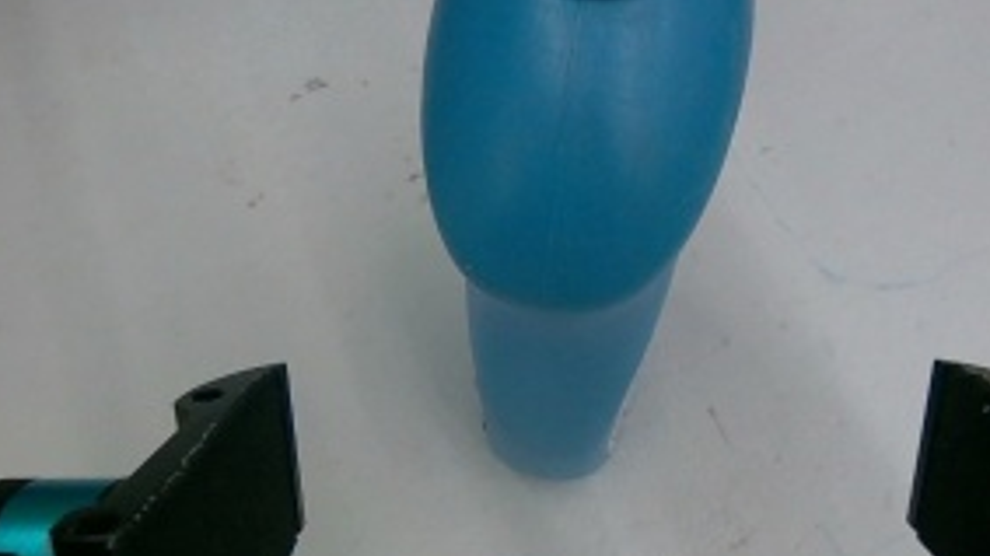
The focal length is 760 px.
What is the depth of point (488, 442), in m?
0.259
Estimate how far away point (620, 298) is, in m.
0.122
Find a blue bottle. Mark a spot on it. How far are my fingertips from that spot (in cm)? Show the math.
Where the fingertips would meet: at (583, 414), depth ≈ 11.2 cm
Blue bottle: at (589, 43), depth ≈ 10.3 cm
Forward = object depth − fingertip depth = 10.3 − 11.2 = -0.9 cm
Right of the fingertips ≈ 0.0 cm
Down from the fingertips ≈ -5.1 cm
Total distance = √(forward² + right² + down²) = √((-0.9)² + 0.0² + (-5.1)²) = 5.2 cm
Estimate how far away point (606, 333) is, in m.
0.143
